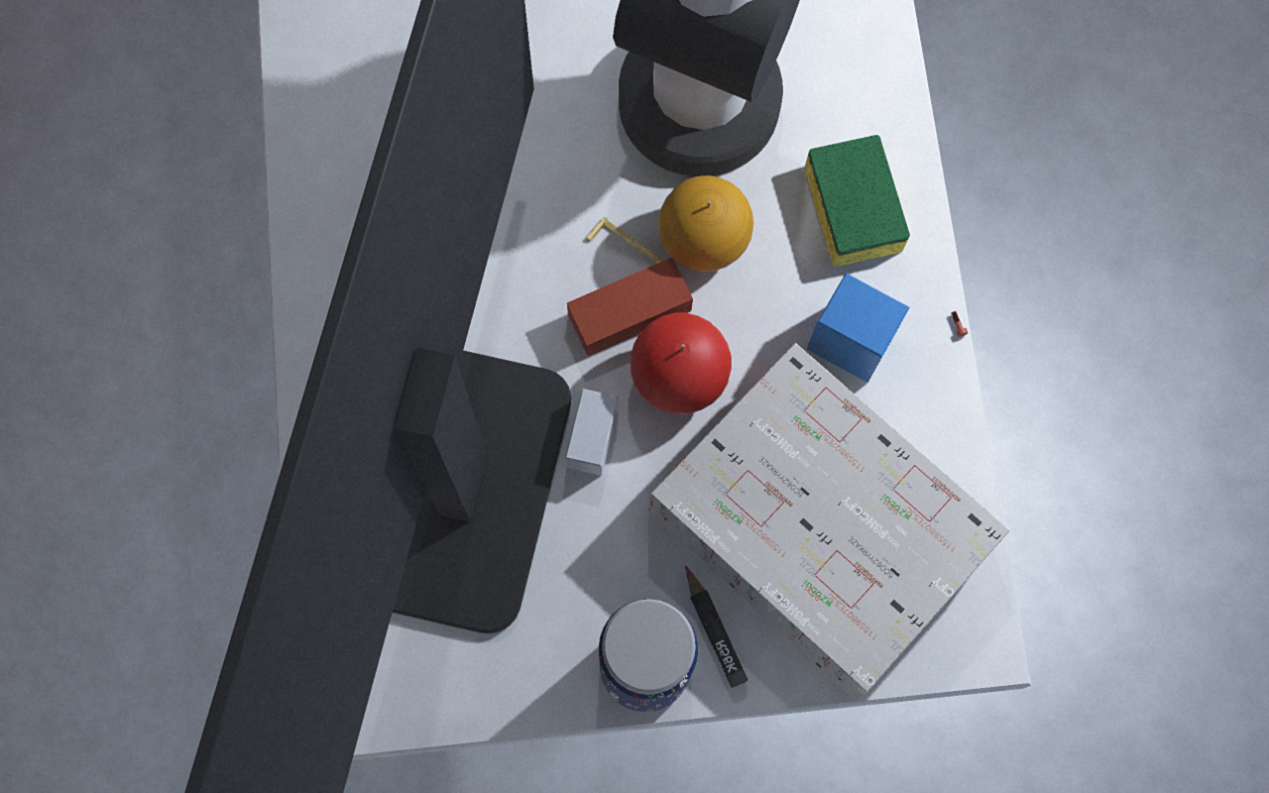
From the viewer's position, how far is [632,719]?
122.3 cm

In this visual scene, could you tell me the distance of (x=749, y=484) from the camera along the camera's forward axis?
3.972ft

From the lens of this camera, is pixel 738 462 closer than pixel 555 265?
Yes

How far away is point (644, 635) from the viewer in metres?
1.108

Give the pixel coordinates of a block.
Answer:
[592,431]

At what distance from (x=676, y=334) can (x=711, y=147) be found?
0.602 feet

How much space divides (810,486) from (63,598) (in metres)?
1.314

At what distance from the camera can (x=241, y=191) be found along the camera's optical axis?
230.5 cm

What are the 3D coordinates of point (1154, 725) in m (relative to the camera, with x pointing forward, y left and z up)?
(2.111, -0.693, -0.438)

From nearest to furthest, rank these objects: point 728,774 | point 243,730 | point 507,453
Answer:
point 243,730 < point 507,453 < point 728,774

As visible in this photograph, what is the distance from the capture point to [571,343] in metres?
1.306

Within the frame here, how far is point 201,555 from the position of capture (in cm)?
215.8

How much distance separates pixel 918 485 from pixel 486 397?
35.1 centimetres

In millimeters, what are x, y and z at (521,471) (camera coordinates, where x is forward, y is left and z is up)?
(1266, 90, -60)

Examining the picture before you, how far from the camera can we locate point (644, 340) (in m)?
1.241

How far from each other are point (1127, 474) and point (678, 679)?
50.69 inches

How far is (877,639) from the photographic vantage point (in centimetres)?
117.9

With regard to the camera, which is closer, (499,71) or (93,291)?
(499,71)

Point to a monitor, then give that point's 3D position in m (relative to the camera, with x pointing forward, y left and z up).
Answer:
(397, 429), at (0.998, 0.150, -0.021)
